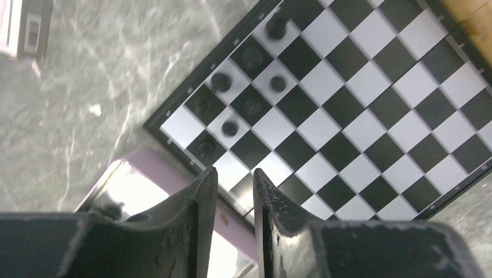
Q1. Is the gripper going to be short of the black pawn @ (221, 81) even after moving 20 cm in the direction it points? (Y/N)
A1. N

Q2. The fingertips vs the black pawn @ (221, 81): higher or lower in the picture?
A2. lower

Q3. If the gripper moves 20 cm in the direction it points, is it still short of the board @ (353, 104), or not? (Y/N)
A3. N

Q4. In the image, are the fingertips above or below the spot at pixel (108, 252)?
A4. above

